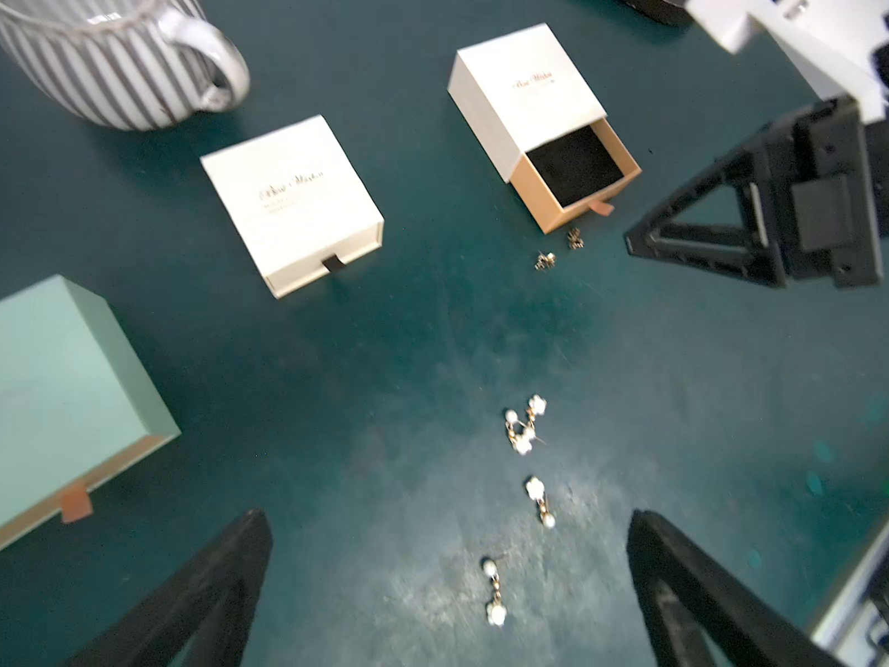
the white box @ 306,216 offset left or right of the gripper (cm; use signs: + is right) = -8.5
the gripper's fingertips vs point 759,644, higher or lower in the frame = higher
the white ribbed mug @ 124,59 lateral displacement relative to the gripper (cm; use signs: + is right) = -16.9
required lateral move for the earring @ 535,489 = right
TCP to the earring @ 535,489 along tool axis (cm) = 11.1
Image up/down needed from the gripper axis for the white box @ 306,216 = up
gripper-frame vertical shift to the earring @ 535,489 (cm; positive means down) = 11.3
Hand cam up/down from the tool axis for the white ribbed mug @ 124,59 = up
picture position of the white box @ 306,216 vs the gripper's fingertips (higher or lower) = higher
